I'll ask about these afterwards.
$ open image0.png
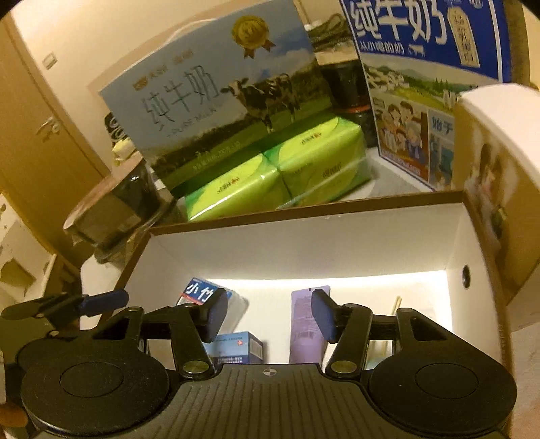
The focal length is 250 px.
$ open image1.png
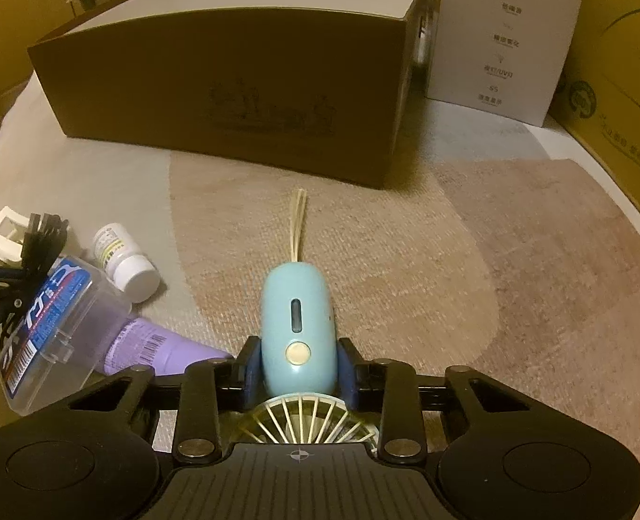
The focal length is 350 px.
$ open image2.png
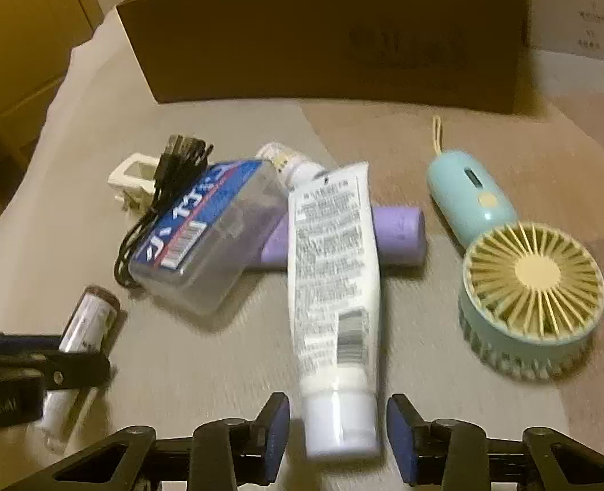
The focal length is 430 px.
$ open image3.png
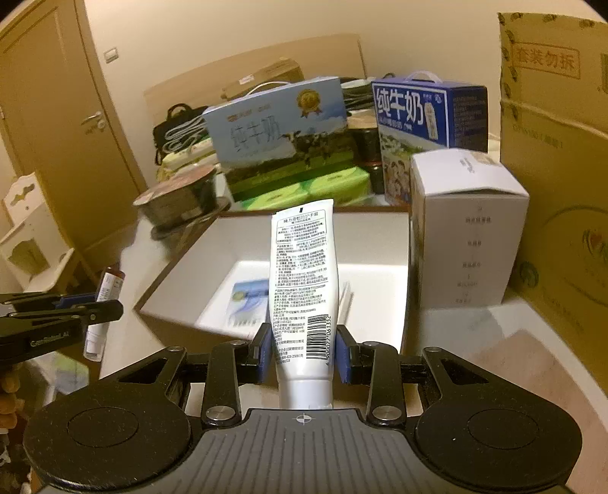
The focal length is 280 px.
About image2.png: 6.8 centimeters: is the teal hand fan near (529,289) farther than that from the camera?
Yes
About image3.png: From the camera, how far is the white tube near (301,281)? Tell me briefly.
Estimated at 14.6 centimeters.
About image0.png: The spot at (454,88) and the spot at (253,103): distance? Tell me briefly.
24.6 centimeters or so.
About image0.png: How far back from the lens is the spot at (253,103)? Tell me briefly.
Approximately 30.0 centimeters.
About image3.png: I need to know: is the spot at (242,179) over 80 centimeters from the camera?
No
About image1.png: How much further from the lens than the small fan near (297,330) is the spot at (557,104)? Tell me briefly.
Roughly 17.8 centimeters.
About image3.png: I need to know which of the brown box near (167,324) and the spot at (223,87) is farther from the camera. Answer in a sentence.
The spot at (223,87) is the more distant one.
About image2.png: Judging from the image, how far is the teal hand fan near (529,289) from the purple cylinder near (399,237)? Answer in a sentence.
That's roughly 6.4 centimeters.
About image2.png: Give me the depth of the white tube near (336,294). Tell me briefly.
Somewhere near 15.7 centimeters.
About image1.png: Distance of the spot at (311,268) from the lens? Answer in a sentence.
The camera is 15.1 centimeters from the spot at (311,268).
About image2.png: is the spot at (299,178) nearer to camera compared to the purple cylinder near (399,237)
No
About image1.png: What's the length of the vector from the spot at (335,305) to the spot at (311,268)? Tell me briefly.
Around 4.2 centimeters, point to point.
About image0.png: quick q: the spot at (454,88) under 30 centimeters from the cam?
Yes
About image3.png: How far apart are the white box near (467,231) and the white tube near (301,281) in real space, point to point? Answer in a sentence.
They're about 24.1 centimeters apart.
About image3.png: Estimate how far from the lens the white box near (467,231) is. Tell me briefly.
Looks like 28.8 centimeters.
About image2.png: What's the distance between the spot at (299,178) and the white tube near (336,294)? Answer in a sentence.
My estimate is 10.2 centimeters.
